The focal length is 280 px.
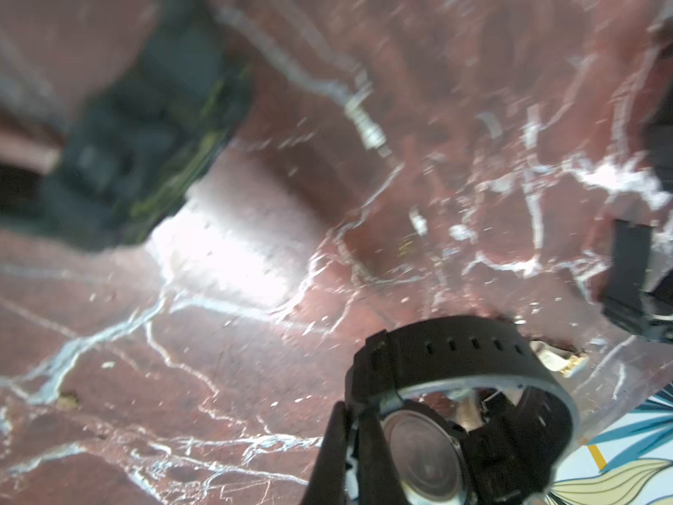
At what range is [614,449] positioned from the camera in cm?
50.7

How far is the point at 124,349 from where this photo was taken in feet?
0.436

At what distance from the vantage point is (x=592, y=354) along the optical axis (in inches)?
11.58

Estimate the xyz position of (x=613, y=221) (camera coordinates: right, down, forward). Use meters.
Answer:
(0.193, -0.020, 0.185)

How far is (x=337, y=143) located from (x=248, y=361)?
117mm

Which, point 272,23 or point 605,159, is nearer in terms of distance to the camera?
point 272,23

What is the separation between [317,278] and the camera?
0.142m

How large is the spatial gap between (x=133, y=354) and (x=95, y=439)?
61mm

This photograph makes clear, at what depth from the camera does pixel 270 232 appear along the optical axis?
123 mm

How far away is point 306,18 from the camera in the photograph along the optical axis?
9.0 centimetres

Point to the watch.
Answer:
(452, 349)

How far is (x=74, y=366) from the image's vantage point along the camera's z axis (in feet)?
0.429

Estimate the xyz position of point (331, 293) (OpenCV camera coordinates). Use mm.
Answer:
(-2, 20, 149)

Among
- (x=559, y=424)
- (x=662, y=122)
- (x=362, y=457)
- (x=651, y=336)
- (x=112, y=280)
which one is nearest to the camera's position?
(x=362, y=457)

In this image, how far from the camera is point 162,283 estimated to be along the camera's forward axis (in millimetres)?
122

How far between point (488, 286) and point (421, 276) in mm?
57

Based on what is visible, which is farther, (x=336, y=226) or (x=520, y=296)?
(x=520, y=296)

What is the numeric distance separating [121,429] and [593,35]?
29.0 cm
